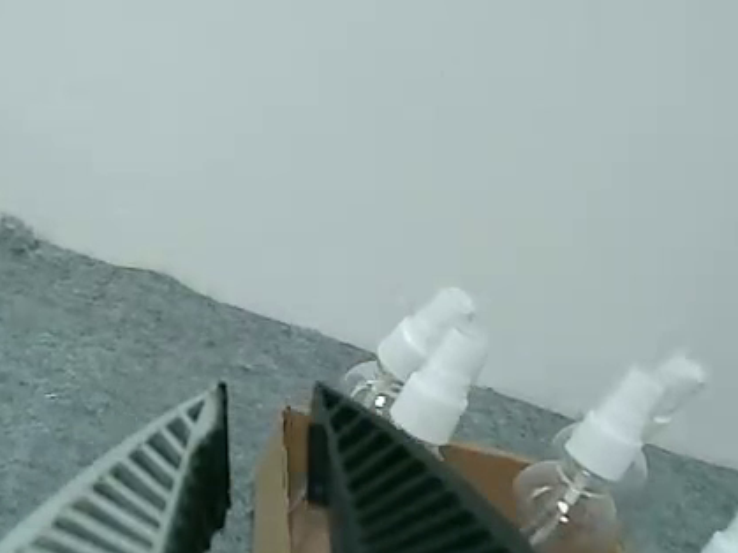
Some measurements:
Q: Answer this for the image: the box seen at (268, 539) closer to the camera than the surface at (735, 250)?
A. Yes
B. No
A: A
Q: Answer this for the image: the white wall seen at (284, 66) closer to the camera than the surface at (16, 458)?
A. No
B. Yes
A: A
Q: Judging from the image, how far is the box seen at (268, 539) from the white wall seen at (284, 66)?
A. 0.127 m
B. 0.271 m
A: B
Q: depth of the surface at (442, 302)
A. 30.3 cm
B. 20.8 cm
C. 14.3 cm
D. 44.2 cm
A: A
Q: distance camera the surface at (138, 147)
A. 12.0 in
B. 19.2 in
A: B
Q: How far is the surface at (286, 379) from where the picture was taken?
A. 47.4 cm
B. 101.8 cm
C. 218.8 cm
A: A
